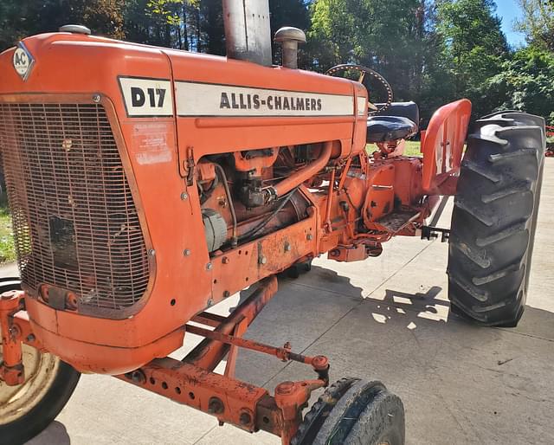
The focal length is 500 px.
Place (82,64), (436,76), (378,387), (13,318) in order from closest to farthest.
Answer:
(82,64)
(378,387)
(13,318)
(436,76)

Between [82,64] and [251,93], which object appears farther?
[251,93]

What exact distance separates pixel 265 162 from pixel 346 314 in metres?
1.92

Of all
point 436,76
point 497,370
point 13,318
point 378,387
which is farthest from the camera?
point 436,76

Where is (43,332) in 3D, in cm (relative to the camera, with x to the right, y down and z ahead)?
(-88, 42, 190)

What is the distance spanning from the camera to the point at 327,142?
288 centimetres

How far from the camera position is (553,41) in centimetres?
3161

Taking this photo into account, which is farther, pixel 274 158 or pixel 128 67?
pixel 274 158

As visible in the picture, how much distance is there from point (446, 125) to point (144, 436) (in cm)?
291

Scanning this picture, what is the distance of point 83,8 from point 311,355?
11640mm

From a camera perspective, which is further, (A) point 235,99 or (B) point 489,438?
(B) point 489,438

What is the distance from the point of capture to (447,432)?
2.49 m

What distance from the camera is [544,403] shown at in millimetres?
2691

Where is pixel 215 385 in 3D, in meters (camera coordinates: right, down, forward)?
(-0.22, 0.59, 1.81)

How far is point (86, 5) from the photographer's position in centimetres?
1201

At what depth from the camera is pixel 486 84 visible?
2795cm

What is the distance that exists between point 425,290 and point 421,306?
0.40 metres

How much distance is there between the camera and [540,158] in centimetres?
346

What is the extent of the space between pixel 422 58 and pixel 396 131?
3091 cm

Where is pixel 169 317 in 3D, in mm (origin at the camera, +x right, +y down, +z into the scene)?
(-403, 354, 1873)

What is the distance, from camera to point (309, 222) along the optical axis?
2867mm

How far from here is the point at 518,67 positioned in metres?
27.1

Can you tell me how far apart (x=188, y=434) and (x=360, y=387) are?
113cm
